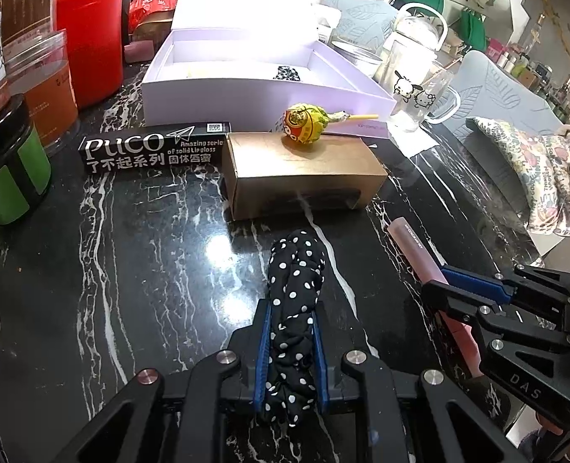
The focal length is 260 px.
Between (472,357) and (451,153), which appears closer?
(472,357)

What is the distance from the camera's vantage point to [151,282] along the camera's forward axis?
0.122m

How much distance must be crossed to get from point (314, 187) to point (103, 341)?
0.145m

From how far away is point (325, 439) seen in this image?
9.3cm

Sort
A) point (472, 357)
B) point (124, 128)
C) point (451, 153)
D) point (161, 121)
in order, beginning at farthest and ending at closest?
point (451, 153) → point (124, 128) → point (161, 121) → point (472, 357)

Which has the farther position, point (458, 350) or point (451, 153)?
point (451, 153)

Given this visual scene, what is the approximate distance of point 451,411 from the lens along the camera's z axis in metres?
0.048

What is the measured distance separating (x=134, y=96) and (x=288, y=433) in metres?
0.333

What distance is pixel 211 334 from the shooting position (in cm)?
11.5

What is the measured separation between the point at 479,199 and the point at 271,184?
0.918 ft

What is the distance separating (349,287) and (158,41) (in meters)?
0.428

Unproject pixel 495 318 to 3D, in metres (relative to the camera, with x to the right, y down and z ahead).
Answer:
(0.113, 0.045, 0.097)

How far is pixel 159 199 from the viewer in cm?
15.4

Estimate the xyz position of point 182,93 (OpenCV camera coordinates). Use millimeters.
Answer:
(-73, -98, 154)

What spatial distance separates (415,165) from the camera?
25.3cm

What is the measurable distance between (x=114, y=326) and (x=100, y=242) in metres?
0.054

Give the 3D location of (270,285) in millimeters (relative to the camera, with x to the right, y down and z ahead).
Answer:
(-7, 26, 120)

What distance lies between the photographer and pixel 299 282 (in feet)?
0.379

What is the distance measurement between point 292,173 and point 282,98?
0.276 ft

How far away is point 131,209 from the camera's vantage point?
0.145m

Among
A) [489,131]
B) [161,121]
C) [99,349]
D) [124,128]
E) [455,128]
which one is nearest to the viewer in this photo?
[99,349]

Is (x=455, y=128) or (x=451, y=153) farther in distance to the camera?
(x=455, y=128)

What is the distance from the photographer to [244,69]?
0.303 metres
